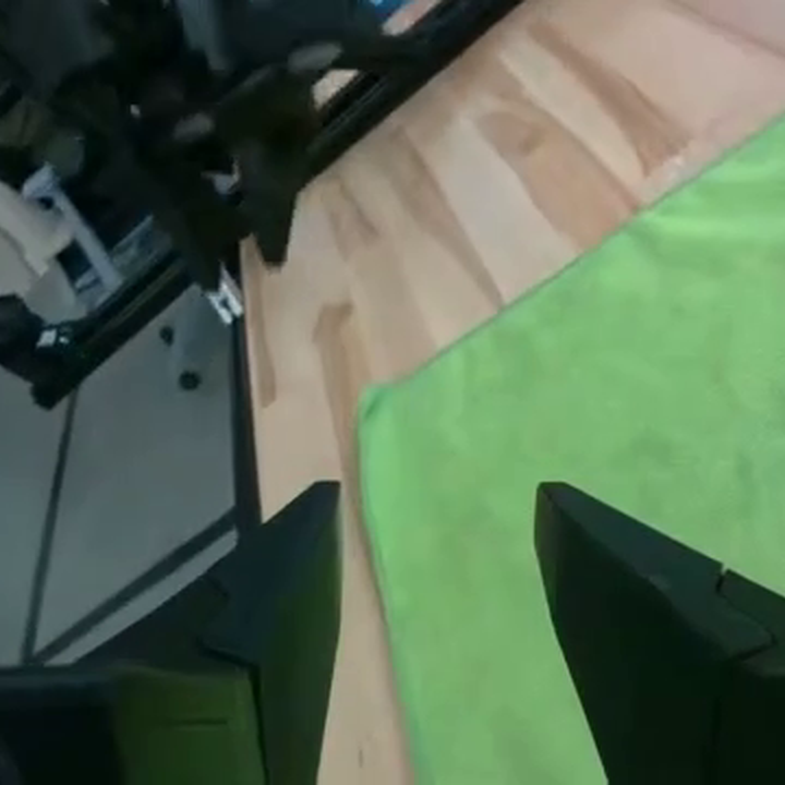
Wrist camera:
Compared with the fingertips, the cloth seen at (742,371) sits off to the side by 130 millimetres to the right.
The along-axis distance from the fingertips to the cloth seen at (742,371) works out to 171 millimetres.
